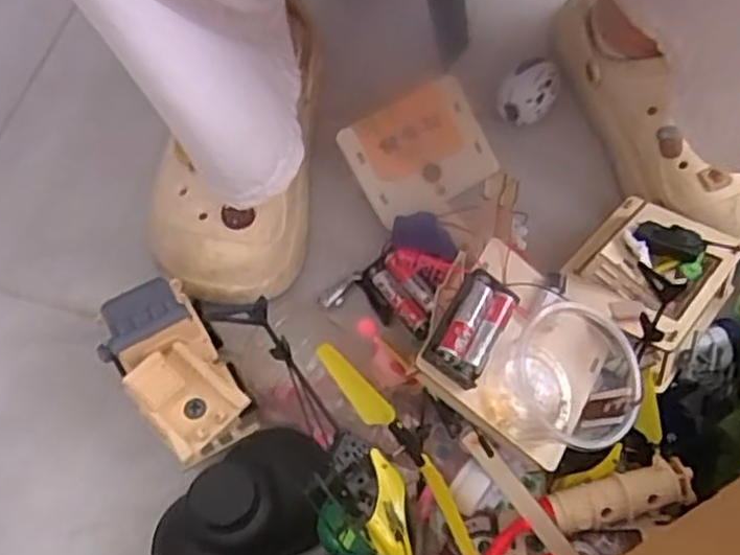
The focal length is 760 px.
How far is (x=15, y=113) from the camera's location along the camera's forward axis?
607 mm

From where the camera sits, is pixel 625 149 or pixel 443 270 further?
pixel 625 149

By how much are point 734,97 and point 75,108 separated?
46.8cm

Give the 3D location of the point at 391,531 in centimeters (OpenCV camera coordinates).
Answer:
(1.1, 12.9, 37.6)

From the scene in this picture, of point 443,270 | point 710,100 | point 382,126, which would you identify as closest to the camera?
point 710,100

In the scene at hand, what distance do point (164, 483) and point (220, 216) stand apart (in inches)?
6.70

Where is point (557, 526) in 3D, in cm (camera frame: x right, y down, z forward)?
(10.7, 14.1, 41.5)

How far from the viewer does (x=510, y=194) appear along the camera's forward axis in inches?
19.13

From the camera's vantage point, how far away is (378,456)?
0.388 meters

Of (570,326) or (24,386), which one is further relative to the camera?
(24,386)

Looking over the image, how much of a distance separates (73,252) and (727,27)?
0.446 meters

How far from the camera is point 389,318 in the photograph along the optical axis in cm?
50.9

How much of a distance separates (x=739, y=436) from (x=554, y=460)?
0.113 m

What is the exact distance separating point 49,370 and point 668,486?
401 millimetres

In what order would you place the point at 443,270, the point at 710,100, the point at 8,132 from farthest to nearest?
the point at 8,132 → the point at 443,270 → the point at 710,100

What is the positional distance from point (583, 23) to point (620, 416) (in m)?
0.343

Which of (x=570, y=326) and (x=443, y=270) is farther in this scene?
(x=443, y=270)

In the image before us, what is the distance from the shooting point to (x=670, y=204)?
0.510 meters

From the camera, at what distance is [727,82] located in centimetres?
41.4

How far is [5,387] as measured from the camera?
20.04 inches

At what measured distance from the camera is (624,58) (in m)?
0.537

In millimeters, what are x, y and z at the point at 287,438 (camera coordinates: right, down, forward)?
(-50, 99, 463)

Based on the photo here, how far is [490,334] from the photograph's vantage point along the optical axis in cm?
40.0
